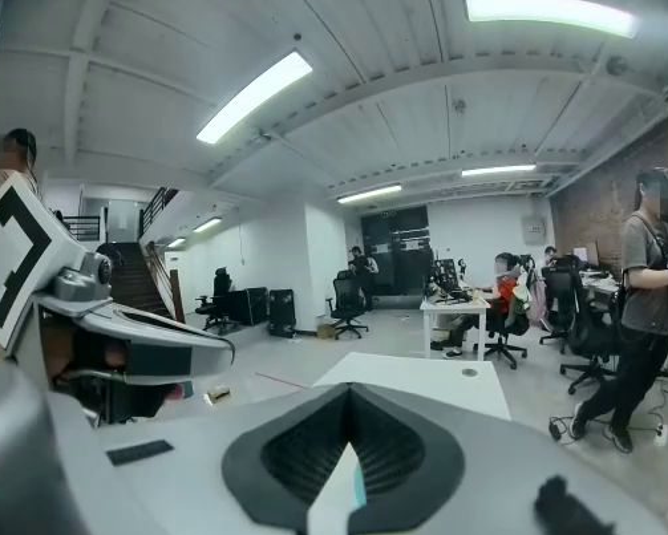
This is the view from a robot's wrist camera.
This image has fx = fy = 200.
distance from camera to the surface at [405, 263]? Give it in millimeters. approximately 5038 mm
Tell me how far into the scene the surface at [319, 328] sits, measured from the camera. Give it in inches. approximately 140.6 in
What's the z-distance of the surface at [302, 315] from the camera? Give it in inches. approximately 148.3 in
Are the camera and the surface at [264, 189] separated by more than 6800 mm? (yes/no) no
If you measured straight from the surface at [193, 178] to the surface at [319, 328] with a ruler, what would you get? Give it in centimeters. approximately 343.9 cm
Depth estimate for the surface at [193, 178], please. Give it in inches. approximately 115.5 in
